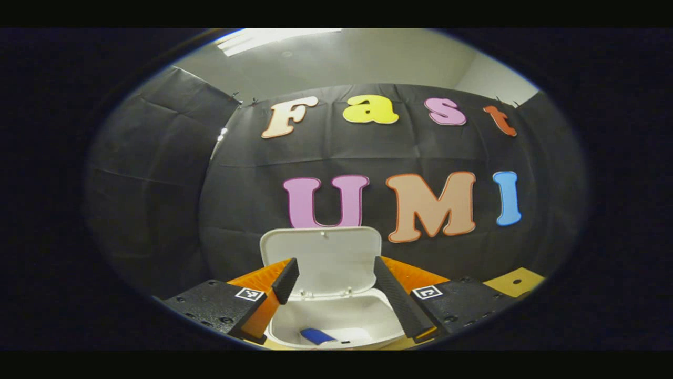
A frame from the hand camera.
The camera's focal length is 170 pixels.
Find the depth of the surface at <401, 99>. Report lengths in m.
about 0.60 metres

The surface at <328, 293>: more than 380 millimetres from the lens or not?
no

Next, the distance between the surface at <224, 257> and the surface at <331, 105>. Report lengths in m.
about 0.91 metres

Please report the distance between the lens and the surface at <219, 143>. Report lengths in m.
about 0.68 metres

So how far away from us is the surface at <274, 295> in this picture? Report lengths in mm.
about 85 millimetres

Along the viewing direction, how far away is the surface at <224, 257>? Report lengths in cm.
about 55 centimetres

